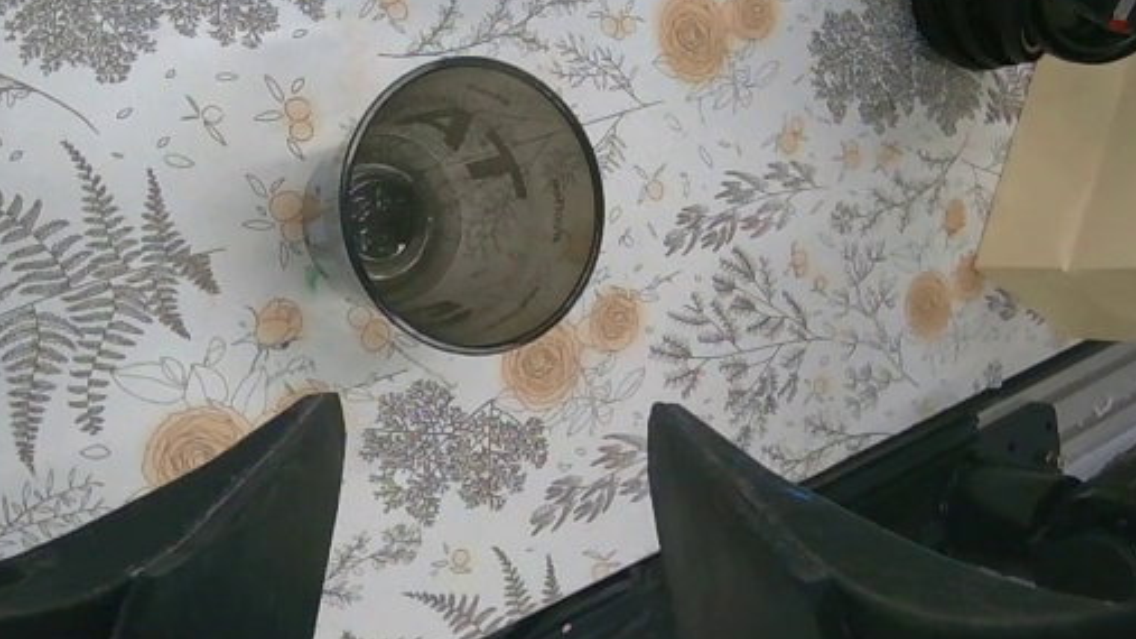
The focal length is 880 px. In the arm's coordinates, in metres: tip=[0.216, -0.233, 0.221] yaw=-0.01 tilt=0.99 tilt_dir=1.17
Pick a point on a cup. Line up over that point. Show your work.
Cup: at (455, 211)
Spot straight below the gripper: (223, 366)
Error right in the picture: about 0.085 m
Error up in the picture: about 0.061 m
Picture right, in the arm's axes = (cos(yaw), sin(yaw)) = (cos(-0.01), sin(-0.01)) = (1.000, -0.010)
Picture up, in the arm's axes = (-sin(yaw), cos(yaw)) = (0.010, 1.000)
Move = error right * picture right + error up * picture up = 0.085 * (1.000, -0.010) + 0.061 * (0.010, 1.000) = (0.086, 0.060) m
Target = tip + move = (0.216, -0.233) + (0.086, 0.060) = (0.302, -0.173) m
Length of the move = sqrt(0.086^2 + 0.060^2) = 0.105 m
Lined up before the move (within 0.02 m)? 0.105 >= 0.02, so no
